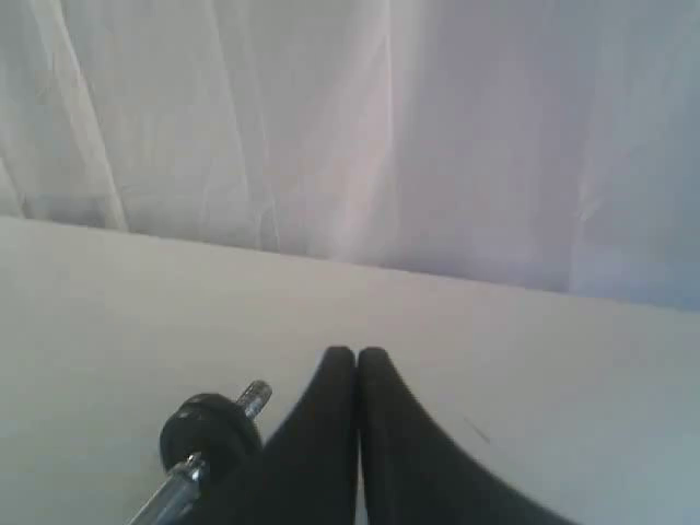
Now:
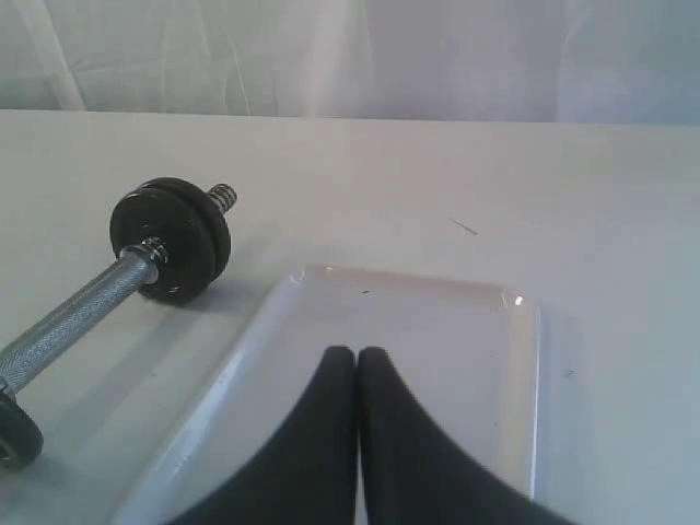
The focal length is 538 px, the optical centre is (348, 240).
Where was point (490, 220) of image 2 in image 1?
[502, 422]
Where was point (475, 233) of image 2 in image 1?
[487, 439]
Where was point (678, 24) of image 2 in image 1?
[682, 224]
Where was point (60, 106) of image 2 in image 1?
[105, 221]
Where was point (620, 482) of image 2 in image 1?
out of view
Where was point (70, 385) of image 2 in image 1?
out of view
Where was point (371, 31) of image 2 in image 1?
[397, 195]
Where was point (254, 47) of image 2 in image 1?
[289, 195]
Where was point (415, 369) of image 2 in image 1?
out of view
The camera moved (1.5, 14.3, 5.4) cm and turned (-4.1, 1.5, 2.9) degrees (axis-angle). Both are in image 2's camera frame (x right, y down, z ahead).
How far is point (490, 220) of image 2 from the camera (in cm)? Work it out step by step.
Match in image 1: (502, 422)
Lens distortion: small
Corrected for the turn = (502, 422) rotated by (4.1, -1.5, -2.9) degrees = (492, 372)
Parallax in y = 372 − 220 = 152 px
Pixels from centre = 372 − 240 = 132 px
Depth = (focal length × move down − pixels from centre × move ahead) ÷ parallax = (538 × 14.3 − 132 × 5.4) ÷ 152 = (7693.4 − 712.8) ÷ 152 = 6980.6 ÷ 152 = 45.9 cm
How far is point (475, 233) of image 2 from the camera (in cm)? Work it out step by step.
Match in image 1: (487, 439)
Lens distortion: small
Corrected for the turn = (487, 439) rotated by (4.1, -1.5, -2.9) degrees = (478, 389)
Parallax in y = 389 − 233 = 156 px
Pixels from centre = 389 − 240 = 149 px
Depth = (focal length × move down − pixels from centre × move ahead) ÷ parallax = (538 × 14.3 − 149 × 5.4) ÷ 156 = (7693.4 − 804.6) ÷ 156 = 6888.8 ÷ 156 = 44.2 cm
